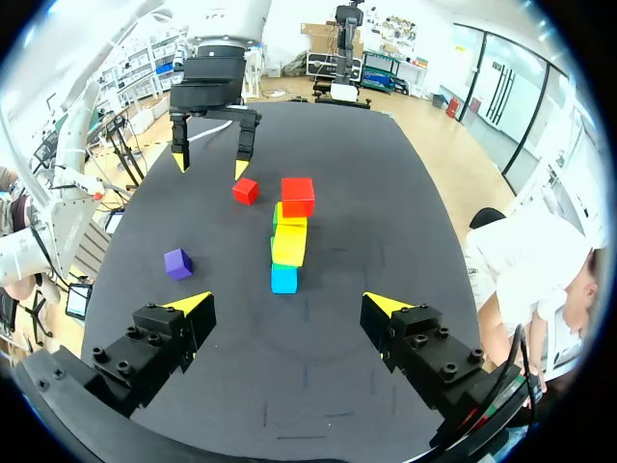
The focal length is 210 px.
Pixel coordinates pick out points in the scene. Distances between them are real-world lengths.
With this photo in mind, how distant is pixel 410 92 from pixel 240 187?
4.876m

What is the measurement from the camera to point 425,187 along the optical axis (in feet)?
1.247

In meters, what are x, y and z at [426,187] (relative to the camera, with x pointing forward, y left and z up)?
(0.380, -0.290, 0.082)

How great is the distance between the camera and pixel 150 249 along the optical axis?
0.277 metres

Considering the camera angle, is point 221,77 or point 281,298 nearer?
point 221,77

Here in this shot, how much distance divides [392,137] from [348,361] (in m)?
0.547

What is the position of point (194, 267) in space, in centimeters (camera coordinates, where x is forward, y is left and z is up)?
(26.5, 14.7, -6.2)

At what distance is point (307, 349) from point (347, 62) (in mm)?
2611

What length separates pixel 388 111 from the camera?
2458 mm

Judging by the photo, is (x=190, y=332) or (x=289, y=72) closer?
(x=190, y=332)

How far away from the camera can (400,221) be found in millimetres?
325

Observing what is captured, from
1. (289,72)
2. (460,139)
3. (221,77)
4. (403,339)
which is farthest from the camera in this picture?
(289,72)

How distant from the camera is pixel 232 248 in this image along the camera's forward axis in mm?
287

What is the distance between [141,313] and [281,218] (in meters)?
0.165

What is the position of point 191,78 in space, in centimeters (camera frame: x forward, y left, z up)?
(17.0, 12.2, 17.1)

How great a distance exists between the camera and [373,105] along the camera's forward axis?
2.532 m

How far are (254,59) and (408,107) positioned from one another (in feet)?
8.753

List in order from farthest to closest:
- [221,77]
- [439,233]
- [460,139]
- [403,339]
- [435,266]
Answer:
[460,139], [439,233], [435,266], [221,77], [403,339]

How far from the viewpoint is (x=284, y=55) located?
2.950 m

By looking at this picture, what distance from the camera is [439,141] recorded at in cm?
209.2

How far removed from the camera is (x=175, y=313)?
6.6 centimetres

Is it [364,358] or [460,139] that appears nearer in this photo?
[364,358]

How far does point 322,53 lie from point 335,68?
362 millimetres
